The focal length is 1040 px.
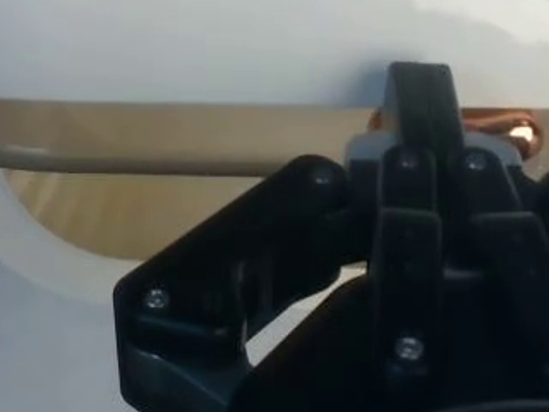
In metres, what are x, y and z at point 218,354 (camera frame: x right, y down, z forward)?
(-0.008, 0.022, 0.156)

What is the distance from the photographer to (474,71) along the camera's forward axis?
27.3cm

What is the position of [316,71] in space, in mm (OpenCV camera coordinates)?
(11, -35, 273)

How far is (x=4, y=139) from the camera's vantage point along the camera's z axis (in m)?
0.275

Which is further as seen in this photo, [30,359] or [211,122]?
[30,359]

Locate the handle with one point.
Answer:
(517, 138)

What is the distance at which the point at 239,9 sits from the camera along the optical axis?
0.265 m

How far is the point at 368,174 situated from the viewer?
0.619ft

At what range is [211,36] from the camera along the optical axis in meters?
0.264

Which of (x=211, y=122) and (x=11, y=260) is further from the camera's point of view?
(x=11, y=260)

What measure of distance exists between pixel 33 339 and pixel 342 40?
374mm

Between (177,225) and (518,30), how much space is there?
232 mm

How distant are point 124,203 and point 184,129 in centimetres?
21.0

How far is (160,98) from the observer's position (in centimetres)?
26.8

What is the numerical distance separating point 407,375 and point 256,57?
15.4 centimetres

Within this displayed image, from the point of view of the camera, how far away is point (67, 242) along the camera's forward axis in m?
0.421

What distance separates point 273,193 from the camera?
17.9cm

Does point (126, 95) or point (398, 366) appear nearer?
point (398, 366)
